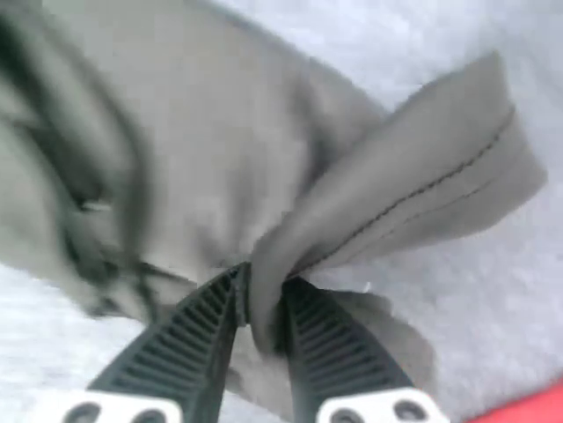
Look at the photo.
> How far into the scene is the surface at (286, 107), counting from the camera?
About 5.7 inches from the camera.
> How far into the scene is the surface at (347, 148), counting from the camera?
About 6.0 inches from the camera.
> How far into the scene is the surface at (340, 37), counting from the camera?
About 6.0 inches from the camera.
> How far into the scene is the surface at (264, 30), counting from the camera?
About 5.9 inches from the camera.
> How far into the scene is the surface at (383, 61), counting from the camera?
About 6.1 inches from the camera.
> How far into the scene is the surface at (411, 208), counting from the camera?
About 6.3 inches from the camera.
